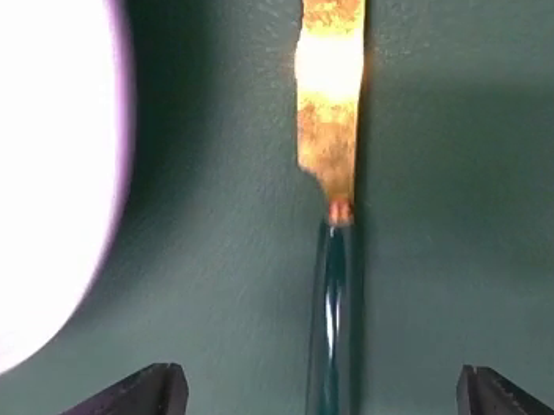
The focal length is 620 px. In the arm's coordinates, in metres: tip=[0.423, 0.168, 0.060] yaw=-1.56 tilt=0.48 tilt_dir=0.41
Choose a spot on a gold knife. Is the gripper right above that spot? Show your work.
Gold knife: at (331, 44)
Where the gripper would land: (348, 315)
Error right in the image ≈ -0.004 m
Error up in the image ≈ 0.074 m
Image right, in the arm's axes = (cos(yaw), sin(yaw)) = (cos(-1.56), sin(-1.56)) = (0.011, -1.000)
Image up, in the arm's axes = (-sin(yaw), cos(yaw)) = (1.000, 0.011)
Move = error right × image right + error up × image up = -0.004 × (0.011, -1.000) + 0.074 × (1.000, 0.011) = (0.074, 0.005) m
Target = tip + move = (0.423, 0.168) + (0.074, 0.005) = (0.497, 0.173) m
Length of the move = √(0.074² + 0.005²) = 0.074 m
Lined up (within 0.02 m)? 0.074 ≥ 0.02, so no
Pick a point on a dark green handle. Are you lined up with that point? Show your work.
Dark green handle: at (331, 371)
Where the gripper would land: (348, 315)
Error right in the image ≈ -0.005 m
Error up in the image ≈ -0.020 m
Image right, in the arm's axes = (cos(yaw), sin(yaw)) = (cos(-1.56), sin(-1.56)) = (0.011, -1.000)
Image up, in the arm's axes = (-sin(yaw), cos(yaw)) = (1.000, 0.011)
Move = error right × image right + error up × image up = -0.005 × (0.011, -1.000) + (-0.020) × (1.000, 0.011) = (-0.020, 0.005) m
Target = tip + move = (0.423, 0.168) + (-0.020, 0.005) = (0.403, 0.173) m
Length of the move = √((-0.020)² + 0.005²) = 0.021 m
Lined up (within 0.02 m)? 0.021 ≥ 0.02, so no
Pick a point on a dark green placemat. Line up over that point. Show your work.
Dark green placemat: at (523, 41)
Where the gripper would land: (348, 315)
Error right in the image ≈ 0.041 m
Error up in the image ≈ 0.075 m
Image right, in the arm's axes = (cos(yaw), sin(yaw)) = (cos(-1.56), sin(-1.56)) = (0.011, -1.000)
Image up, in the arm's axes = (-sin(yaw), cos(yaw)) = (1.000, 0.011)
Move = error right × image right + error up × image up = 0.041 × (0.011, -1.000) + 0.075 × (1.000, 0.011) = (0.075, -0.040) m
Target = tip + move = (0.423, 0.168) + (0.075, -0.040) = (0.498, 0.128) m
Length of the move = √(0.075² + (-0.040)²) = 0.085 m
Lined up to begin with (within 0.02 m)? 0.085 ≥ 0.02, so no
